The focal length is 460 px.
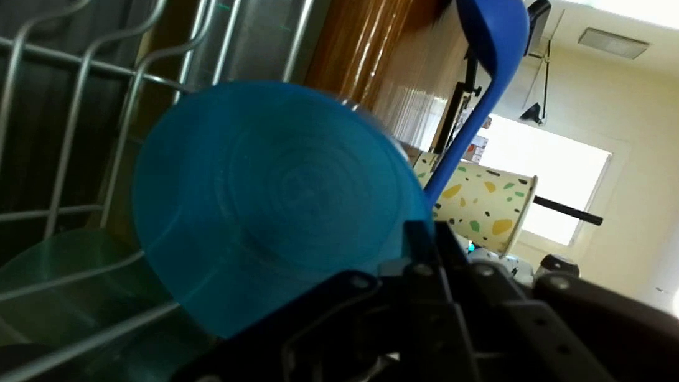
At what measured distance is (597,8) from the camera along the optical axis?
10.222 feet

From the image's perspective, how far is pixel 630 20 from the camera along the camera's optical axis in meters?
3.182

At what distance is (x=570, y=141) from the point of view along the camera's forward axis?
12.686ft

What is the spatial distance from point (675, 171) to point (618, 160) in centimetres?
41.4

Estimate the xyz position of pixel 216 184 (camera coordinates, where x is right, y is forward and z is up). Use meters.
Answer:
(-0.053, 0.197, 0.003)

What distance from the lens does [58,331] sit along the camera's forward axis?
191mm

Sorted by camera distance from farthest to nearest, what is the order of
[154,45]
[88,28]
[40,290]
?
1. [154,45]
2. [88,28]
3. [40,290]

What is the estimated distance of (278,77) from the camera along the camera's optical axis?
0.244 m

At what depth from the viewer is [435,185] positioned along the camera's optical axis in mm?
308

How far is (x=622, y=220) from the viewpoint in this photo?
3767 mm

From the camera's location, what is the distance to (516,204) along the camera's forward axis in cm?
40.4

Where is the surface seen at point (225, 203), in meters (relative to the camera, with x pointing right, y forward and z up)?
(-0.050, 0.202, -0.005)

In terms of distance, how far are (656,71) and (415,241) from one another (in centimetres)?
441.2

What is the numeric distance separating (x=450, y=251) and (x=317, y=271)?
83 millimetres

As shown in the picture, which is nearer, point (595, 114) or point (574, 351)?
point (574, 351)

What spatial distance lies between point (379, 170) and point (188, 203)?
3.33 inches

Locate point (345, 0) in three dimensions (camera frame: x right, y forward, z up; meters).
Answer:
(0.003, 0.244, 0.100)

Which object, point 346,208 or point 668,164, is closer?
point 346,208

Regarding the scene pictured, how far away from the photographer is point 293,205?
20.1cm

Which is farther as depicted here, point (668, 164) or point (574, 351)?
point (668, 164)

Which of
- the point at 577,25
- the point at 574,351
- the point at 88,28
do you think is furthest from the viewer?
the point at 577,25

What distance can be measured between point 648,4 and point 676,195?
1621mm
